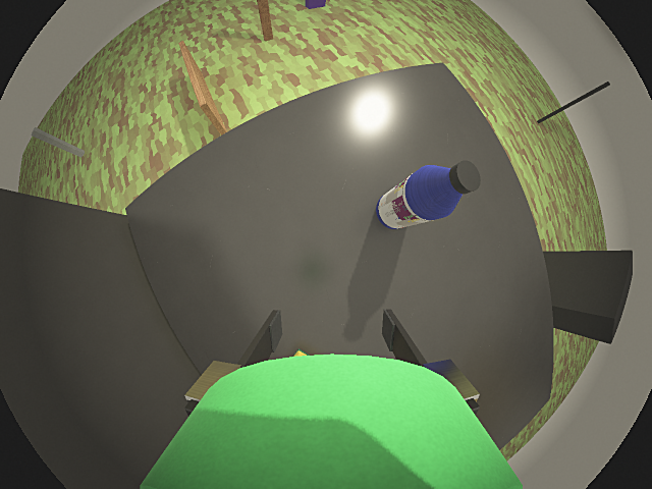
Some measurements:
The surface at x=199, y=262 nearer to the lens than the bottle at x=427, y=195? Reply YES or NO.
NO.

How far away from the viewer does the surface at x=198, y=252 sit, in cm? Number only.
34.6

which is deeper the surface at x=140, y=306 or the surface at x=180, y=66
surface at x=180, y=66

